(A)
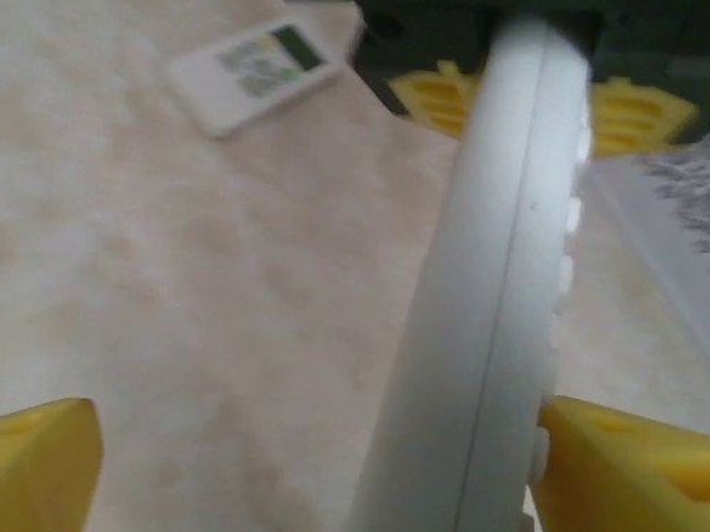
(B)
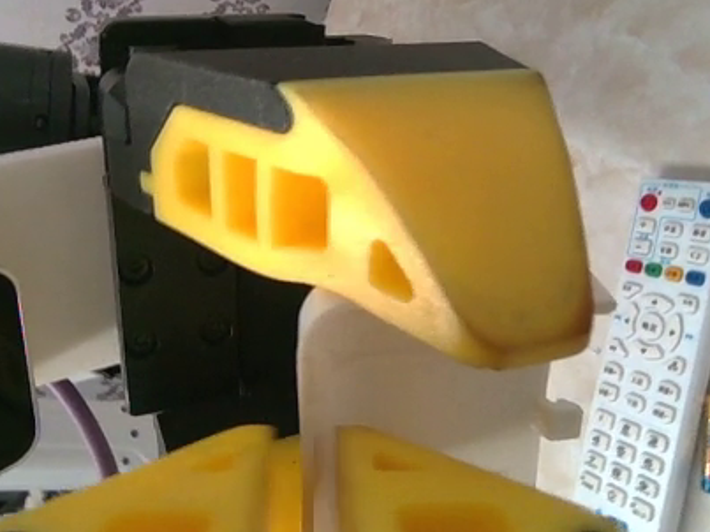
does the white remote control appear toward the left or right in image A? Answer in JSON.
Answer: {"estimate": "left"}
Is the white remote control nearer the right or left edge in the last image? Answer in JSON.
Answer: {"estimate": "right"}
